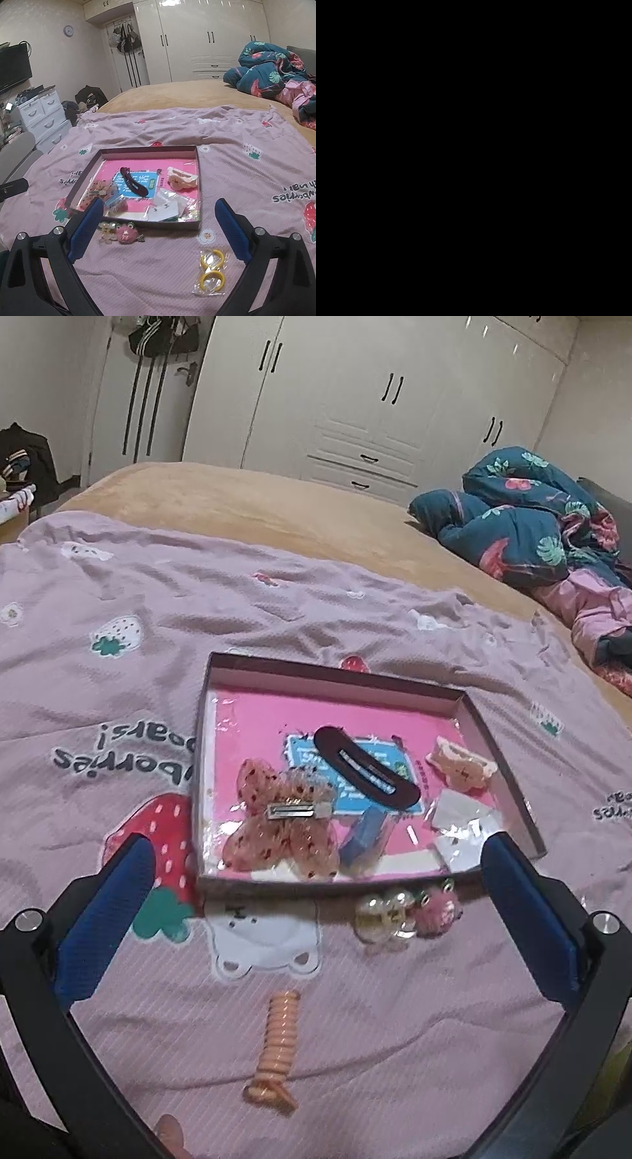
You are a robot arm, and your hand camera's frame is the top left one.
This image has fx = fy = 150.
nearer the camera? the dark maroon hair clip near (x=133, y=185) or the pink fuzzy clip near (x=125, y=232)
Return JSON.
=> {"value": "pink fuzzy clip"}
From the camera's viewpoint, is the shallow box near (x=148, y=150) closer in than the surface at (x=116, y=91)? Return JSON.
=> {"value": true}
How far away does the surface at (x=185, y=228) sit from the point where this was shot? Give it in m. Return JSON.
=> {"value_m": 0.245}
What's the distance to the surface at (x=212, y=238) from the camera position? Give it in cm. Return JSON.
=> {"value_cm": 22.5}
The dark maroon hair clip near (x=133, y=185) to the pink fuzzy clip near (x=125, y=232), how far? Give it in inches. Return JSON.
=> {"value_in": 5.2}
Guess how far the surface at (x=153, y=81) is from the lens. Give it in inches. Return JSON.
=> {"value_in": 98.2}
